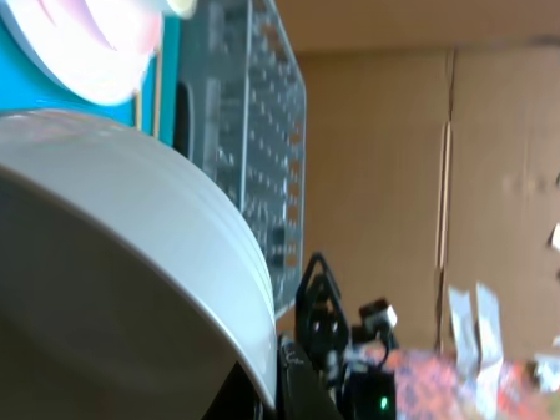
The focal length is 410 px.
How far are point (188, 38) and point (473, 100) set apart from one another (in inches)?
32.92

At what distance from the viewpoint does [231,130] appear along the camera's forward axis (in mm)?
484

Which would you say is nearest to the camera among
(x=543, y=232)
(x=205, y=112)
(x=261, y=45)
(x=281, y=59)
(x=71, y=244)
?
(x=71, y=244)

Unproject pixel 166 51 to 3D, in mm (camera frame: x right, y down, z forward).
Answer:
(-132, -184, 470)

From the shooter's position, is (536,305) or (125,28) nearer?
(125,28)

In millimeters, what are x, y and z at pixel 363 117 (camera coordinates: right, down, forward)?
(229, -253, 1119)

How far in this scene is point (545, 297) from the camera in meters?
1.016

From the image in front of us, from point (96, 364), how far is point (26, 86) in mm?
230

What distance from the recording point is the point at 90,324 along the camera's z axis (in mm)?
133

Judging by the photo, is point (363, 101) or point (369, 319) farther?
point (363, 101)

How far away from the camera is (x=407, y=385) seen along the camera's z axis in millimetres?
1077

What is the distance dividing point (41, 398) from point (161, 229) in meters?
0.098

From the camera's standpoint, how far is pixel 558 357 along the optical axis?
101.0 centimetres

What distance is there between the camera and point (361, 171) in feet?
3.664

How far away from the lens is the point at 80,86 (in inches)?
12.21

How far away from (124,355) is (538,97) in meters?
1.180

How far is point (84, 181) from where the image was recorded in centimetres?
6.7

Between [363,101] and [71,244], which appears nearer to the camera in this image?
[71,244]

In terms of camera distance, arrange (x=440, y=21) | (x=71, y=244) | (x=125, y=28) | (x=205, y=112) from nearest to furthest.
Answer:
(x=71, y=244), (x=125, y=28), (x=205, y=112), (x=440, y=21)

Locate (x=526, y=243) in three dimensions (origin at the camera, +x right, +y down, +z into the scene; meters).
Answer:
(0.626, 0.086, 1.026)

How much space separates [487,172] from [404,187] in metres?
0.207

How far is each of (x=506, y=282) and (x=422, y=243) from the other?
9.05 inches

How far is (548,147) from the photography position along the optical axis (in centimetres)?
101.7
